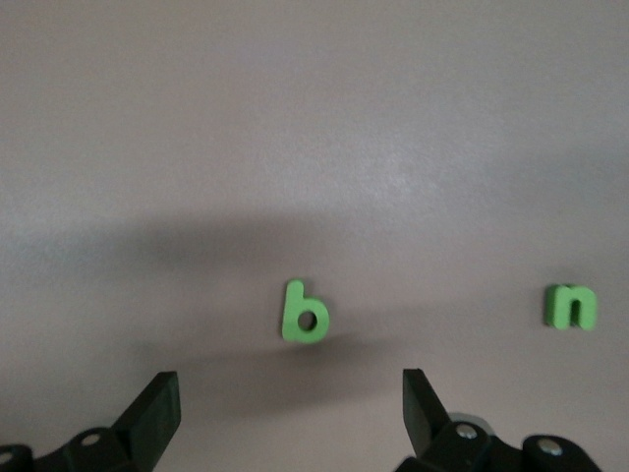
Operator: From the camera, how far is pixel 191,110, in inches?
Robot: 8.0
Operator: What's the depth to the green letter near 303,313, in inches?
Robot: 8.3
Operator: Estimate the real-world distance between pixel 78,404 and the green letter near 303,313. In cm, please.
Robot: 13.6
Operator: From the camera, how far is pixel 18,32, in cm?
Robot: 19.7
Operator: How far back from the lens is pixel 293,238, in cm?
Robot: 20.9
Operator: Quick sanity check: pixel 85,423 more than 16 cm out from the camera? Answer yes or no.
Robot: yes
